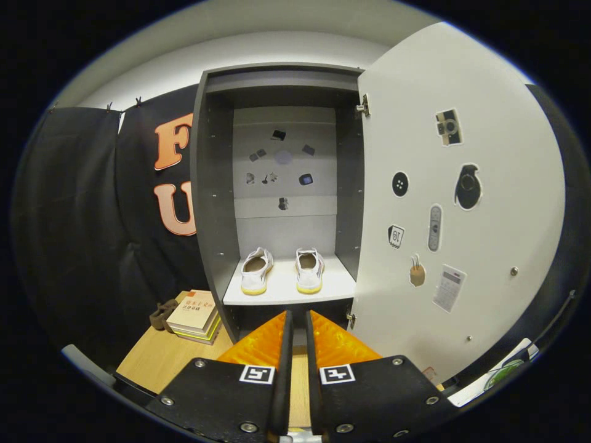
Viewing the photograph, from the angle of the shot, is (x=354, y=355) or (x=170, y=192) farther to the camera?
(x=170, y=192)

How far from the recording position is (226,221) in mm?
534

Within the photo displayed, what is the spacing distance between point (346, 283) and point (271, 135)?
0.572 metres

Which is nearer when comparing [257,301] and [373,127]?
[373,127]

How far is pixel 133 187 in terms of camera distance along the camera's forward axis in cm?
76.6

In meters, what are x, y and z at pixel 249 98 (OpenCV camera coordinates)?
(-0.120, -0.369, 0.424)

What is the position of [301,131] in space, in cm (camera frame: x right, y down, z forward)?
(2.1, -35.0, 62.0)

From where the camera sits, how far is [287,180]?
2.146 ft

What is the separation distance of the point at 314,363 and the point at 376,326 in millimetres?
326

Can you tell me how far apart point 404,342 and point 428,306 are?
3.78 inches

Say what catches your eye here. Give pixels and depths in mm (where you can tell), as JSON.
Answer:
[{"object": "shoe cabinet", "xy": [213, 203], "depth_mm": 420}, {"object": "cabinet door", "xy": [453, 203], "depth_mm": 161}, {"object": "white shelf", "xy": [284, 289], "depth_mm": 475}, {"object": "wooden table", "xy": [164, 360]}]

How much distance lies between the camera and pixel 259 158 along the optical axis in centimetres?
62.8

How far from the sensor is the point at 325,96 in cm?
42.0

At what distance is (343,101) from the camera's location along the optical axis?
1.536 ft

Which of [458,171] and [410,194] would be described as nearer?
[458,171]

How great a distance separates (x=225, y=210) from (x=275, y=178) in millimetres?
219

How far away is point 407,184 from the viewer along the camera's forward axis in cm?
24.3

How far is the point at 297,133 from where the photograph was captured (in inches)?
24.45
